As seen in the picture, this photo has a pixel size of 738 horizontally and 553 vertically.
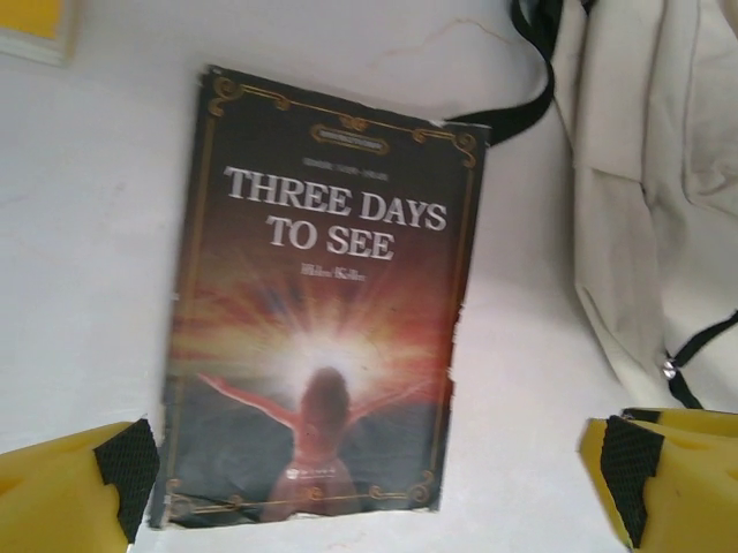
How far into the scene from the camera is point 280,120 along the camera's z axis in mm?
208

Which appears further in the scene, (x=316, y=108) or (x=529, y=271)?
(x=529, y=271)

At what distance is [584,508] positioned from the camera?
0.321 meters

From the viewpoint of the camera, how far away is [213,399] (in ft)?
0.670

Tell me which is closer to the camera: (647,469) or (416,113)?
(647,469)

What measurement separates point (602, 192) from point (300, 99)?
0.190m

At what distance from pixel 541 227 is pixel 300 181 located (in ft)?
0.529

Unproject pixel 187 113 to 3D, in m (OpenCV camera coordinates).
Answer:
(-0.081, -0.072, 0.201)

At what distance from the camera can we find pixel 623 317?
270 millimetres

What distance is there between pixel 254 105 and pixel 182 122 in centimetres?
3.2

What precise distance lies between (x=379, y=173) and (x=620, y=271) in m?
0.159

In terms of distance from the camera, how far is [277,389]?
0.707ft

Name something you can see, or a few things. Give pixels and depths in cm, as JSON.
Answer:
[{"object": "black strap", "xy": [533, 113], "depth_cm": 27.2}]

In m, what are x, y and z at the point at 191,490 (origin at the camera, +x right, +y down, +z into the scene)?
(-0.080, 0.097, 0.203)

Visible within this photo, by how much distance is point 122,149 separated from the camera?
0.192 m

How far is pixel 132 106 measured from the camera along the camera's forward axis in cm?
19.2

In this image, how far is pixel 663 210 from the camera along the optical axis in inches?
11.21

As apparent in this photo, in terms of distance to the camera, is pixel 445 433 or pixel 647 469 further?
pixel 445 433
